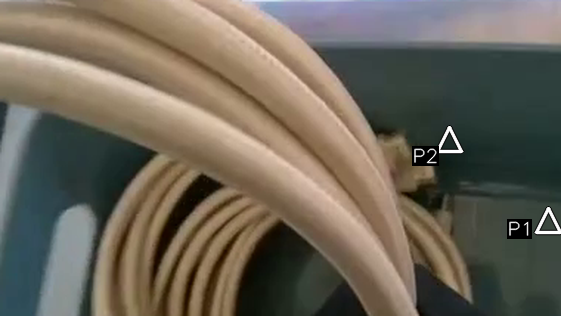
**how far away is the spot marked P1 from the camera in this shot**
The spot marked P1 appears at a camera distance of 228 mm.

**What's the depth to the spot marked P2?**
In camera coordinates, the spot marked P2 has a depth of 214 mm.

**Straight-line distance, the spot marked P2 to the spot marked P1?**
As the crow flies, the spot marked P2 to the spot marked P1 is 73 mm.

